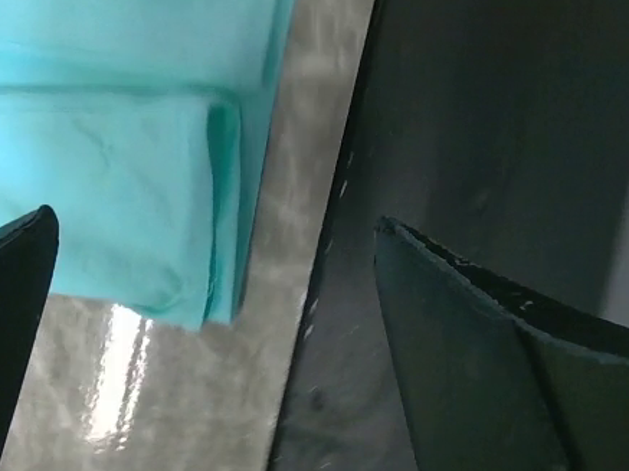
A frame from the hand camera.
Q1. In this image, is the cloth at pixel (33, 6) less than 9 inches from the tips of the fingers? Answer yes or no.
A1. Yes.

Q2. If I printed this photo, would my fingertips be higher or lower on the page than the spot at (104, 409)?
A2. Higher.

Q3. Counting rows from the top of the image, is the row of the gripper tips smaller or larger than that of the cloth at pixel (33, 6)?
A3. Larger.

